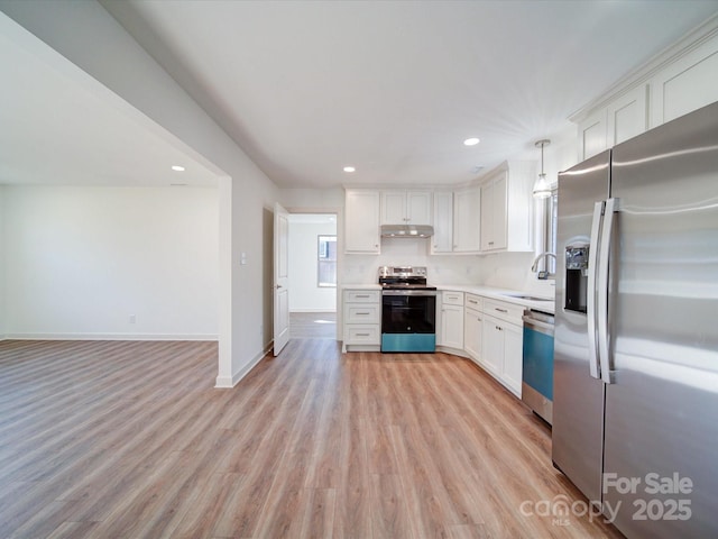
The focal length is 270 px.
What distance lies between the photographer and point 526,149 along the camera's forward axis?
9.78 feet

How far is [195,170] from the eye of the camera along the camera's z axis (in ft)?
12.1

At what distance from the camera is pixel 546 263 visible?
3.13m

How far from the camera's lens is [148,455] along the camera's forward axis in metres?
1.82

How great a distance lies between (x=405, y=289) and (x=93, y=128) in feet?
12.4

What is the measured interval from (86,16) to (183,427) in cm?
257

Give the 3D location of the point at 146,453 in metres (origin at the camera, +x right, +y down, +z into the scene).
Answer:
(-1.43, 1.24, 1.84)

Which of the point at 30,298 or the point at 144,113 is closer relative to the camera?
the point at 144,113

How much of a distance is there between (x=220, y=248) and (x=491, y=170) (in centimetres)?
346

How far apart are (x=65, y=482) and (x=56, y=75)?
101 inches

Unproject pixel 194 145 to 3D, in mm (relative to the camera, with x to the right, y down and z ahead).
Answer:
(-1300, -981, 2166)

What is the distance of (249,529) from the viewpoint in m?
1.31

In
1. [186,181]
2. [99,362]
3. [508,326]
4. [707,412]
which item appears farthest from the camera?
[186,181]

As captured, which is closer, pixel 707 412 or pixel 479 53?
pixel 707 412

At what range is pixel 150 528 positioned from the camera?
1.32 m

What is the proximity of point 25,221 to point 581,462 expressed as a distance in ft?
24.4

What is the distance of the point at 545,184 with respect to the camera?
8.69 ft

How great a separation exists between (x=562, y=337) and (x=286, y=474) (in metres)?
1.84

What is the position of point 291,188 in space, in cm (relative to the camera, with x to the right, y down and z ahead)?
(-115, -138, 466)

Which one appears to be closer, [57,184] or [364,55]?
[364,55]

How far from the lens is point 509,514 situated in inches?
55.2

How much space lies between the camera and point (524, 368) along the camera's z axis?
2406mm

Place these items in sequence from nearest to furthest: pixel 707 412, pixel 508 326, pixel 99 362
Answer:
pixel 707 412
pixel 508 326
pixel 99 362
